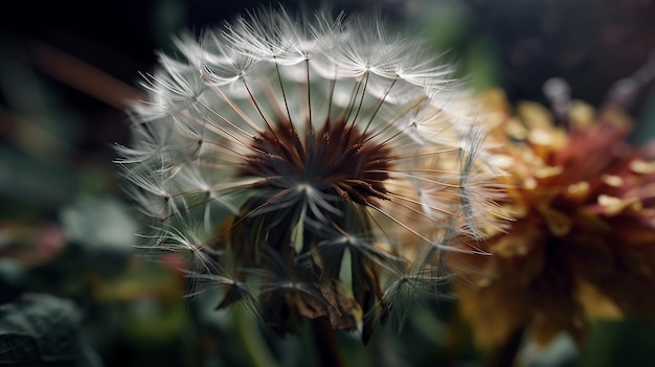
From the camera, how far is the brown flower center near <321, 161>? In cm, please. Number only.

12.2

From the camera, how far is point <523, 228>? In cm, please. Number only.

13.4

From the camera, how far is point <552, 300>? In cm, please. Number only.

13.4

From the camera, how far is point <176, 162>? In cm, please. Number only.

13.0

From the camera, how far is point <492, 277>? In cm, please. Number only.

13.1

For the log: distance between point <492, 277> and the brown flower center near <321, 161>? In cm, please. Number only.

2.8

